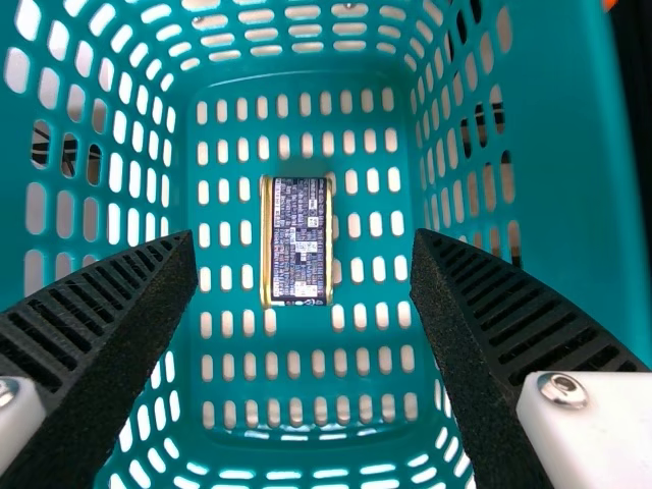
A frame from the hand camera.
Q1. What is the true 3D distance from the spot at column 351, row 35 to the spot at column 132, row 71? Measure in centimetres. Just the number.
A1. 16.7

Q2. Distance, the spot at column 584, row 101 to the spot at column 79, row 58? Measure in centimetres. Just the number.
A2. 26.7

Q3. Which is more close to camera, the spot at column 584, row 101 or the spot at column 321, row 28?
A3. spot at column 584, row 101

Q4. Check if the spot at column 197, row 462 is closer to camera than the spot at column 79, row 58. Return a boolean.
A4. False

Q5. How far does the spot at column 187, row 366 lie from the point of view of this shot? Measure in centimetres. Just the number.
A5. 32.4

